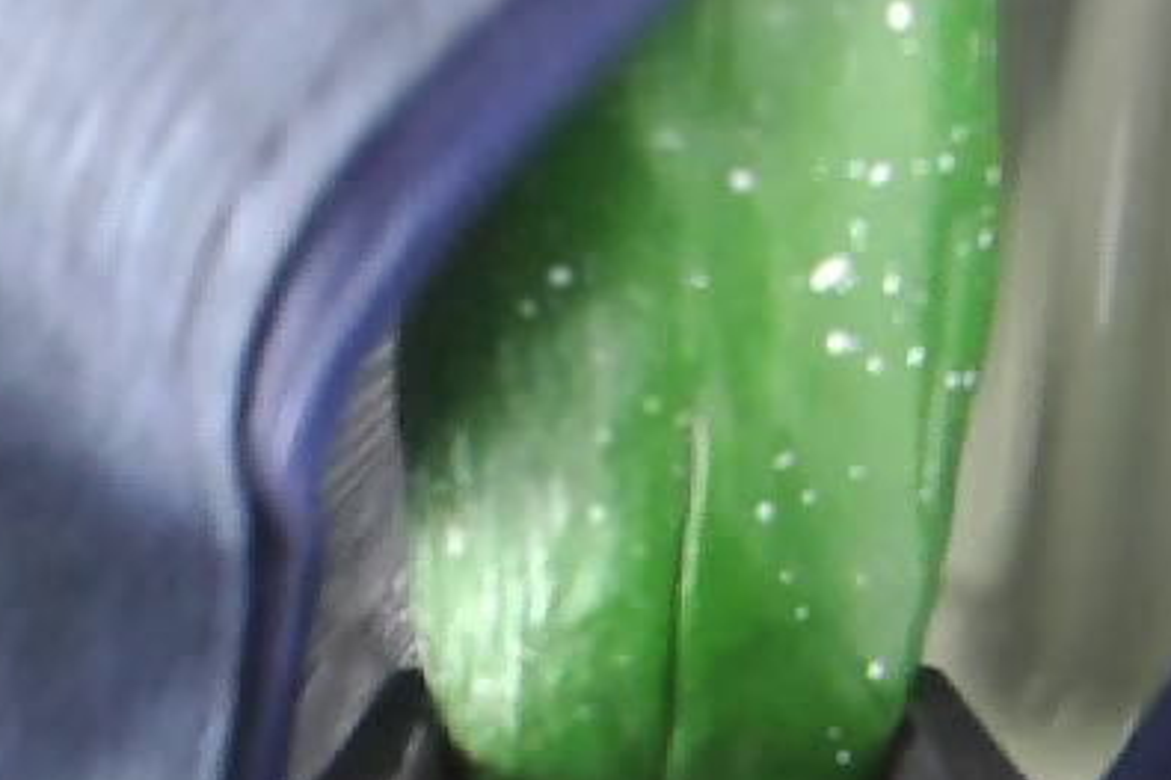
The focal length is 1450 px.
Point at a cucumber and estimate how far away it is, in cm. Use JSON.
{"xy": [689, 357], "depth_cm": 8.8}
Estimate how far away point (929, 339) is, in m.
0.092
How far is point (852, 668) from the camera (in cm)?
9.7
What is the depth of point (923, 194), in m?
0.089
